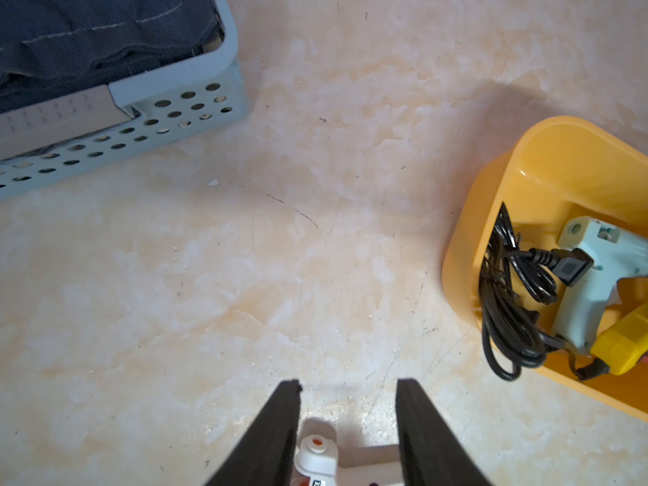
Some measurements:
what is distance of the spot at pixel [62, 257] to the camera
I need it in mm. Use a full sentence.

The camera sees the spot at pixel [62, 257] at a depth of 211 millimeters.

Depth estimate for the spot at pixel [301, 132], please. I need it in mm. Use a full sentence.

From the viewpoint of this photo, the spot at pixel [301, 132] is 225 millimeters away.

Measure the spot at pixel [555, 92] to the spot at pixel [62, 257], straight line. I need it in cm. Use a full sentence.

The 3D distance between the spot at pixel [555, 92] and the spot at pixel [62, 257] comes to 43.5 centimeters.

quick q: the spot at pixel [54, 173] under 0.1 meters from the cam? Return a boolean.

False

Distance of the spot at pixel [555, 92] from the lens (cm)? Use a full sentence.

The range from the camera to the spot at pixel [555, 92] is 24.3 centimeters.

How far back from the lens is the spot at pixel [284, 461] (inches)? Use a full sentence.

The spot at pixel [284, 461] lies at roughly 3.2 inches from the camera.

